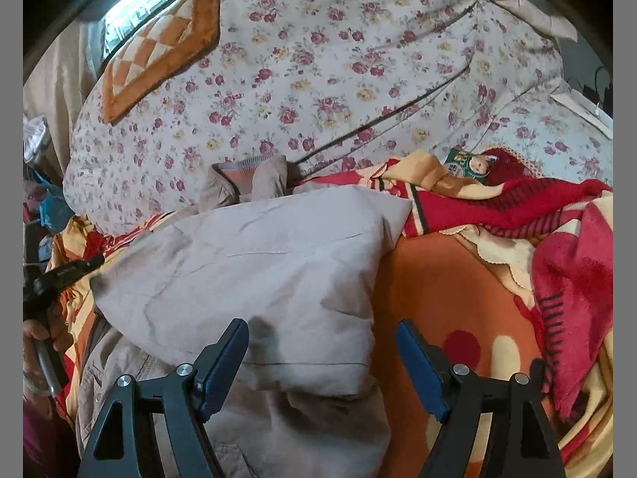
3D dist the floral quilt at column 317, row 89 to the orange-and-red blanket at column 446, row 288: 32 cm
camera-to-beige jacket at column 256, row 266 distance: 17 cm
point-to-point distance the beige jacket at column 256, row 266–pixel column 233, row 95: 33 cm
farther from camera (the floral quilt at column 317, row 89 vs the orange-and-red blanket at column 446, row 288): The floral quilt
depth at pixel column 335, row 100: 30 cm
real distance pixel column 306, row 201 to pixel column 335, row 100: 19 cm
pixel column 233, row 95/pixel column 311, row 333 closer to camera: Pixel column 311, row 333
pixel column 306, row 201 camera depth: 22 cm
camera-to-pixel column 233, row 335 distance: 9 cm
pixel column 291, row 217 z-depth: 20 cm
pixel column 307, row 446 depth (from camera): 9 cm
